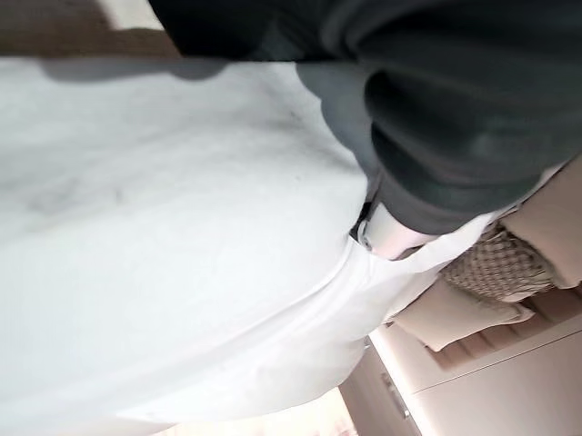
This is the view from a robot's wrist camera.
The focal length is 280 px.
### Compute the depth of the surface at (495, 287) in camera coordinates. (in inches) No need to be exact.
37in

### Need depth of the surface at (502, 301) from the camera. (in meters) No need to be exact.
1.01m

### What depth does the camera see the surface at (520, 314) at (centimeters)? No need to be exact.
105cm

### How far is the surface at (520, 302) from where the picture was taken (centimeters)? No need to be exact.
107cm

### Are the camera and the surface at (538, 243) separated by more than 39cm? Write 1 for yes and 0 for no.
1

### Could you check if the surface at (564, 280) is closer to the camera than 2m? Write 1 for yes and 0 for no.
1

